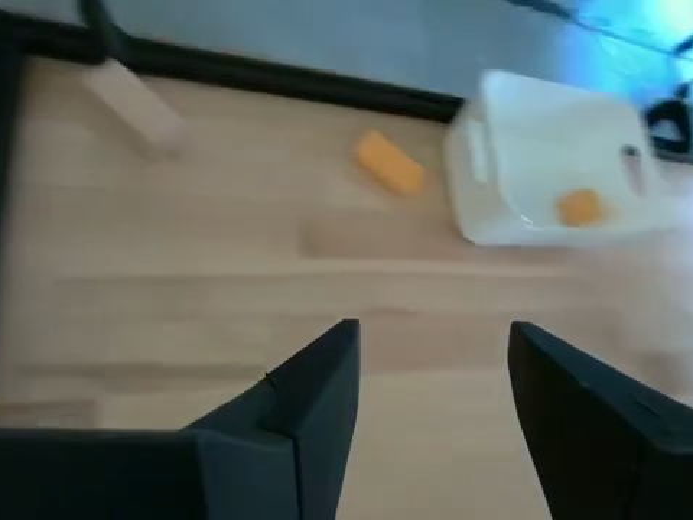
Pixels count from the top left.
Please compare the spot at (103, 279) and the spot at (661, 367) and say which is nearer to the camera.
spot at (103, 279)

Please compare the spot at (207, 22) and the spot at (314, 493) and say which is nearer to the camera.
spot at (314, 493)

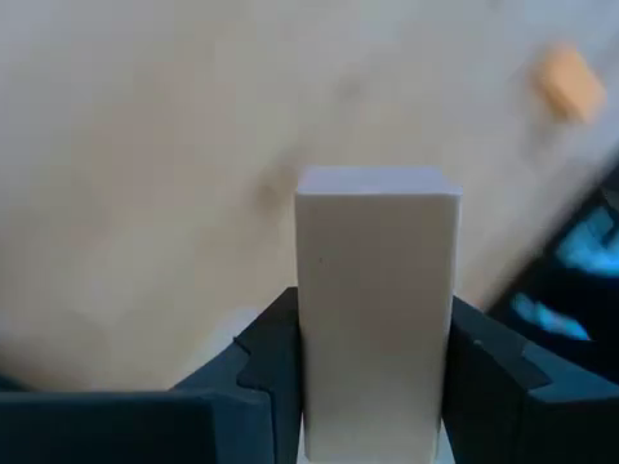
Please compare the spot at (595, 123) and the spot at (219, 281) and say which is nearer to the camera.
spot at (219, 281)

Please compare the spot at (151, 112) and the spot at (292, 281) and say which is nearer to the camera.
spot at (151, 112)

